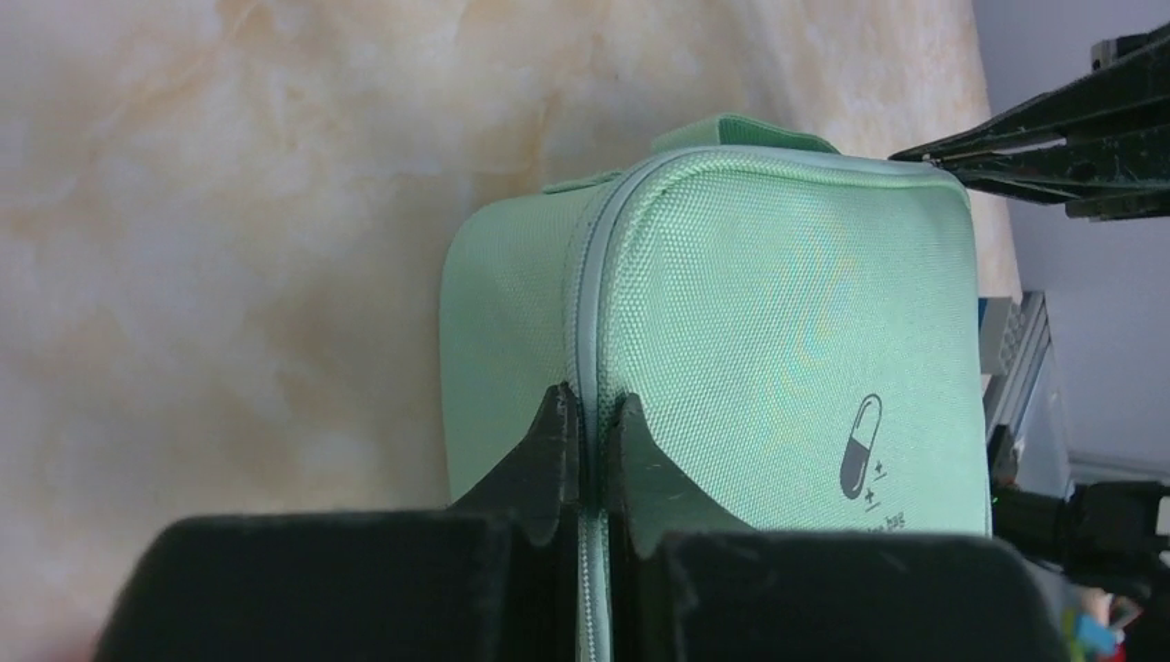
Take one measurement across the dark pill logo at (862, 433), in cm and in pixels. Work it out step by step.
Real span ≈ 3.7 cm
Edges: (846, 497), (873, 395)
Span in the image = √((873 - 846)² + (497 - 395)²) = 106 px
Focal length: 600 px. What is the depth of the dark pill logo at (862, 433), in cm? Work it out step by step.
Depth = focal length · real span / span in the image = 600 · 3.7 / 106 = 20.9 cm
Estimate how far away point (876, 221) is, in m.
0.21
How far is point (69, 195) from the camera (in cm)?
13.9
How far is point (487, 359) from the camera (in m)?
0.18
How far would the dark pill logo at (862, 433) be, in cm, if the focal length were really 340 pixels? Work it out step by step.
Depth = focal length · real span / span in the image = 340 · 3.7 / 106 = 11.9 cm
